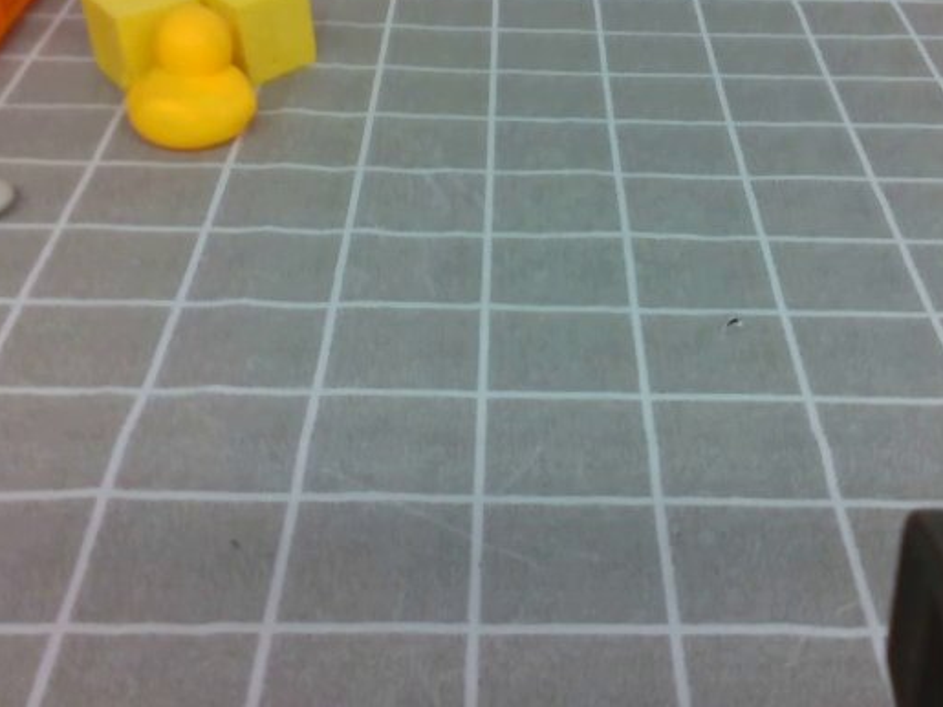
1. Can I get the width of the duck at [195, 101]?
About 4.1 centimeters.
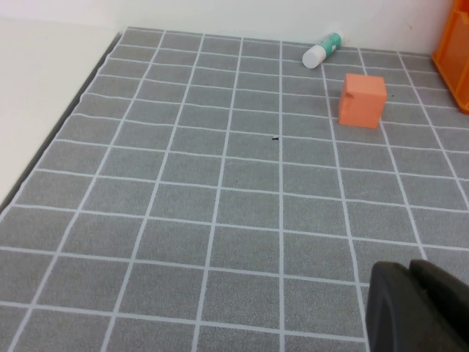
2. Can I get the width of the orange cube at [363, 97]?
About 4.0 centimeters.
